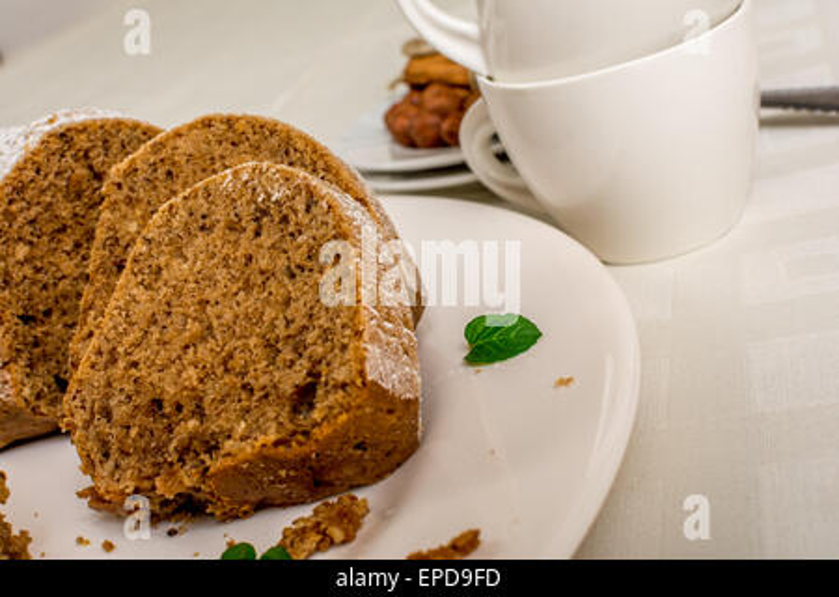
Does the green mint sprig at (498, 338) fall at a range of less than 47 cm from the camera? Yes
